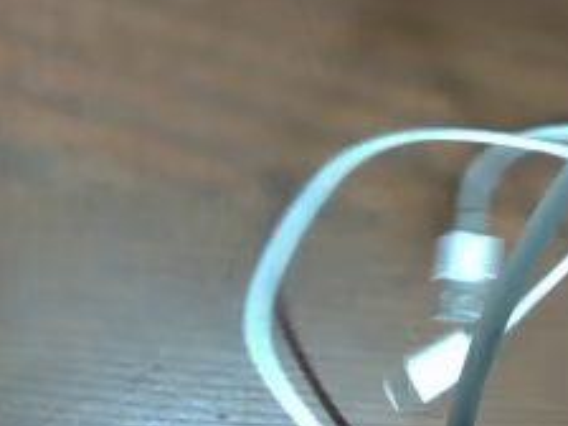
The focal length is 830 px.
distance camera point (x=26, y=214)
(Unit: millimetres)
The distance from the camera to point (x=26, y=214) is 253 mm.
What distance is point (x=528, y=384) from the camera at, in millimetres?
The depth of point (x=528, y=384) is 259 mm.
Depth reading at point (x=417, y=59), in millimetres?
Point (x=417, y=59) lies at roughly 252 mm from the camera.
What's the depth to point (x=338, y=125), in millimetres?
Point (x=338, y=125) is at a depth of 253 mm.
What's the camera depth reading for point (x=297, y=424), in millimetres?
Measured from the camera, point (x=297, y=424) is 258 mm away.
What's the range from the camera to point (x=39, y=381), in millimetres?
By my estimate, point (x=39, y=381) is 255 mm from the camera.
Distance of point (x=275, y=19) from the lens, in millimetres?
By my estimate, point (x=275, y=19) is 250 mm from the camera.
